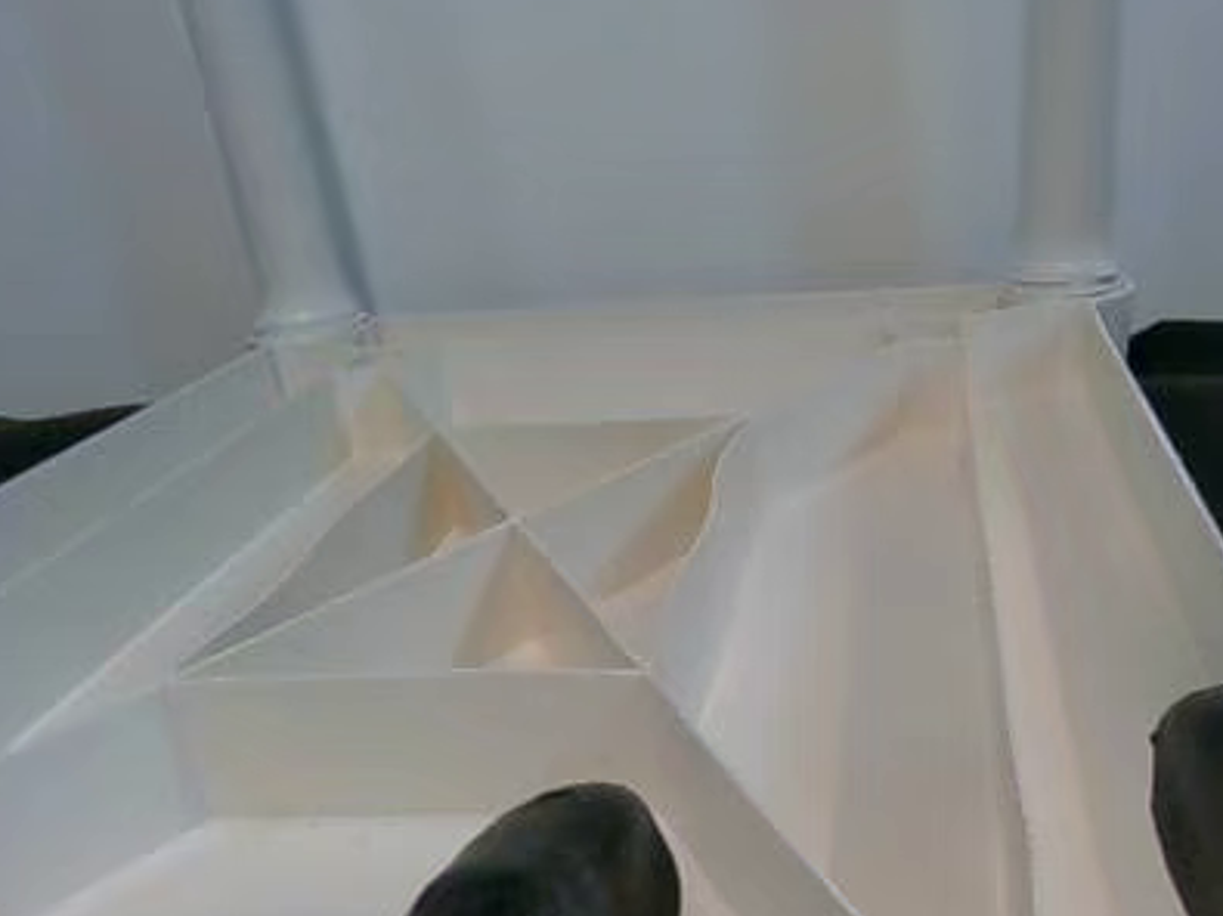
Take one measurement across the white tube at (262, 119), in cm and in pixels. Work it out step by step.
True span ≈ 3.8 cm
Endpoints: (218, 130), (315, 108)
Span in pixels = √((315 - 218)² + (130 - 108)²) = 99 px
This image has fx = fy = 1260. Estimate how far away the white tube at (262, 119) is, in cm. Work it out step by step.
Distance from the camera = focal length × true span / span in pixels = 1260 × 3.8 / 99 = 48.4 cm
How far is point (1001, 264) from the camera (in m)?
0.527
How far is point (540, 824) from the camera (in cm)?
9.2
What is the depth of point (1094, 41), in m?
0.456
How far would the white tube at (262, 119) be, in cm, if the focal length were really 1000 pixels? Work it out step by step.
Distance from the camera = focal length × true span / span in pixels = 1000 × 3.8 / 99 = 38.4 cm
